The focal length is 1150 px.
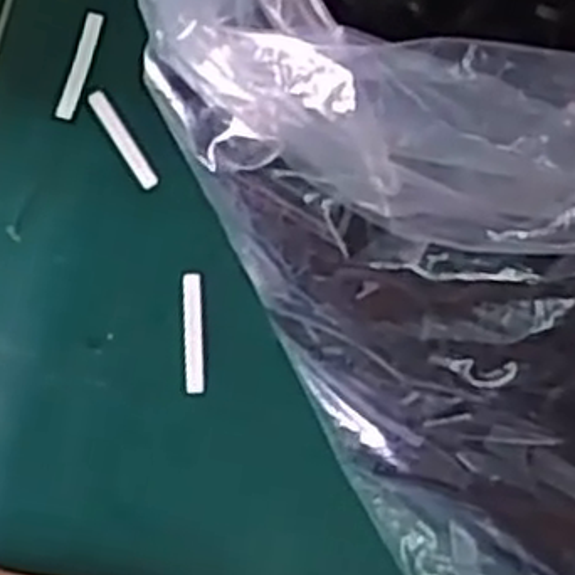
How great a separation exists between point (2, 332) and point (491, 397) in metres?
0.189

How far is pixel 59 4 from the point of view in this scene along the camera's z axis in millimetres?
470

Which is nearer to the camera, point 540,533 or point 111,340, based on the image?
point 540,533

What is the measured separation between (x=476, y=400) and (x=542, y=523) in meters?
0.053

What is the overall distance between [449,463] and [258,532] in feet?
0.265

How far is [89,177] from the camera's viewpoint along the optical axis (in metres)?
0.455

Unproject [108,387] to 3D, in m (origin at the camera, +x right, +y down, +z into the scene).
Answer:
(-0.067, 0.038, 0.433)

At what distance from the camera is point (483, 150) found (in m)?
0.302

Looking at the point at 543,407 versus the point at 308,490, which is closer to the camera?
the point at 543,407

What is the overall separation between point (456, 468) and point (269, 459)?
0.074 meters

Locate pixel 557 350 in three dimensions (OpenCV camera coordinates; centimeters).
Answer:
(8.5, 2.0, 36.3)

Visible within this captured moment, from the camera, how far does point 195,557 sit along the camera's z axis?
425mm

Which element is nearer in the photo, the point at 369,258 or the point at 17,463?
the point at 369,258

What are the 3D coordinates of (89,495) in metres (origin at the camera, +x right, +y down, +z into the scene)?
(-0.073, 0.077, 0.425)

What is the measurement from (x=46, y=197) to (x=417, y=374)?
0.556 ft

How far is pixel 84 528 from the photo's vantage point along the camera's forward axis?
1.390ft

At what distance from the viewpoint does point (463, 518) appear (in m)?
0.402

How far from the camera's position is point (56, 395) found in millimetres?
433

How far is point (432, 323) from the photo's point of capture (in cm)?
36.5

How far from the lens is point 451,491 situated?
39.6 centimetres

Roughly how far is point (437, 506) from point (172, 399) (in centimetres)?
10.6
